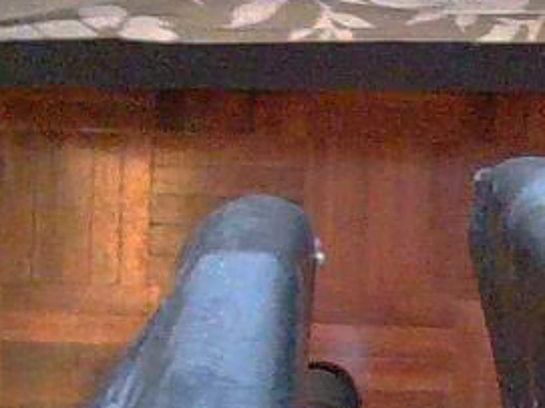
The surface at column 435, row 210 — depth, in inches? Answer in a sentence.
Along the camera's viewing axis, the surface at column 435, row 210 is 26.4 in out.
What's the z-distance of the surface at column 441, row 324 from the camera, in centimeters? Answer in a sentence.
The surface at column 441, row 324 sits 66.5 cm from the camera.
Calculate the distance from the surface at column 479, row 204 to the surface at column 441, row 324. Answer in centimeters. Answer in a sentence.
The estimated distance from the surface at column 441, row 324 to the surface at column 479, row 204 is 59.2 cm.
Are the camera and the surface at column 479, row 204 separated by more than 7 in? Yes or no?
no
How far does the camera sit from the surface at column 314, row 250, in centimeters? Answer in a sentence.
The surface at column 314, row 250 has a depth from the camera of 8.6 cm.
